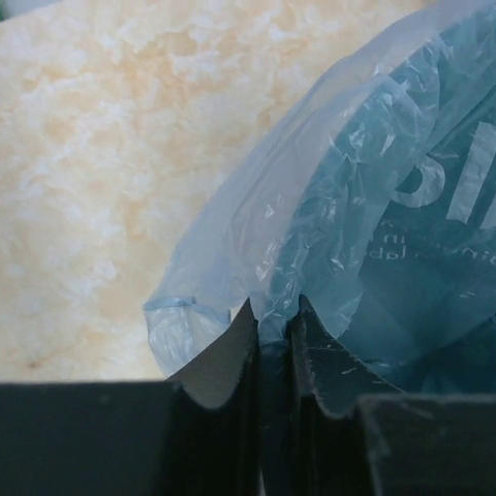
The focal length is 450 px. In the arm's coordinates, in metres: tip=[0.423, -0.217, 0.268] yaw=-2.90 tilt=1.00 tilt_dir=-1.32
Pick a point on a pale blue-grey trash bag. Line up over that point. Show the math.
Pale blue-grey trash bag: at (485, 155)
Going straight down, the gripper lands at: (278, 305)
Gap right in the image ≈ 0.087 m
Gap up in the image ≈ 0.064 m
Image right, in the arm's axes = (cos(yaw), sin(yaw)) = (cos(-2.90), sin(-2.90)) = (-0.971, -0.239)
Image up, in the arm's axes = (-sin(yaw), cos(yaw)) = (0.239, -0.971)
Move = gap right × image right + gap up × image up = 0.087 × (-0.971, -0.239) + 0.064 × (0.239, -0.971) = (-0.069, -0.083) m
Goal = tip + move = (0.423, -0.217) + (-0.069, -0.083) = (0.354, -0.300) m
Length of the move = √((-0.069)² + (-0.083)²) = 0.108 m
Already lined up (within 0.02 m)? 0.108 ≥ 0.02, so no
